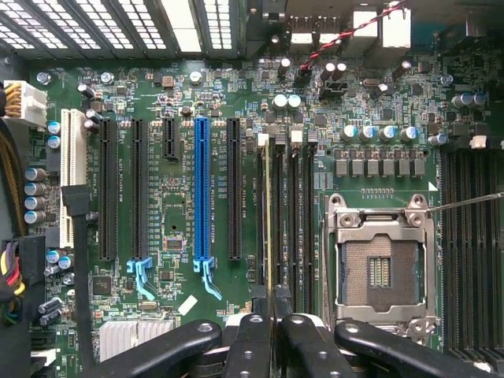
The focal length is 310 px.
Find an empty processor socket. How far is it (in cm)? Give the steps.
Pixel: (380, 268)
Endpoints: (334, 269), (434, 265)
Size in the image = sqrt((434 - 334)^2 + (269 - 265)^2) = 100 px
Actual size: about 6.8 cm
Depth = focal length * actual size / size in the image = 310 * 6.8 / 100 = 21.1 cm
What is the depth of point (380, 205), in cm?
20.7
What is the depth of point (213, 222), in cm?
20.5
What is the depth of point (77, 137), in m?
0.193
